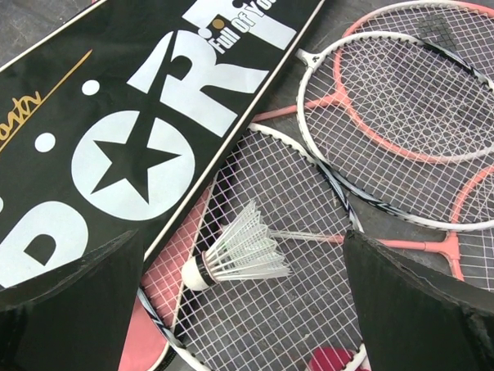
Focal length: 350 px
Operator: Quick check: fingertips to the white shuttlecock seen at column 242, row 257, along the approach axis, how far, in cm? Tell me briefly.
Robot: Something like 4.7 cm.
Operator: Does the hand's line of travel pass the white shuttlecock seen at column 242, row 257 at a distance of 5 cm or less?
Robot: No
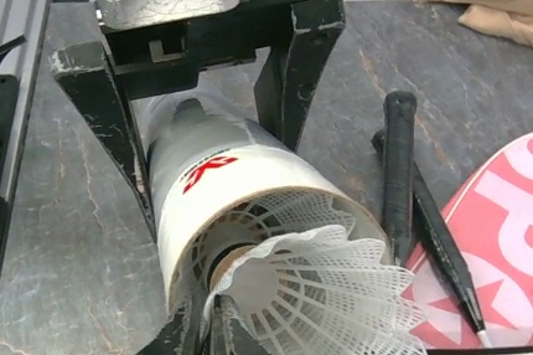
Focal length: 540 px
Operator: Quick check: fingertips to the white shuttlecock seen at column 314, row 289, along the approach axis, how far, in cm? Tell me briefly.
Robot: Something like 1.9 cm.
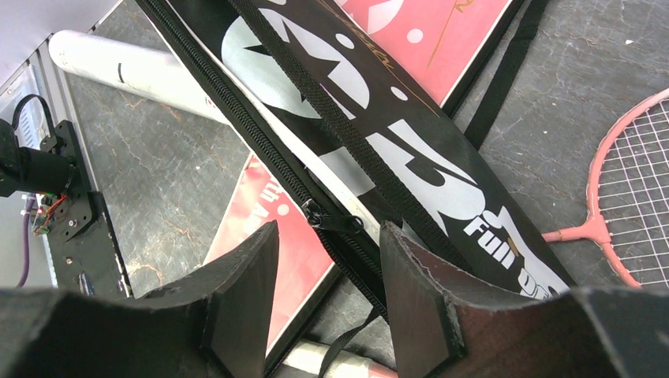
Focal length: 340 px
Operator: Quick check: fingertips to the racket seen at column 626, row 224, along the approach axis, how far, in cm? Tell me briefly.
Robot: Something like 5.9 cm.
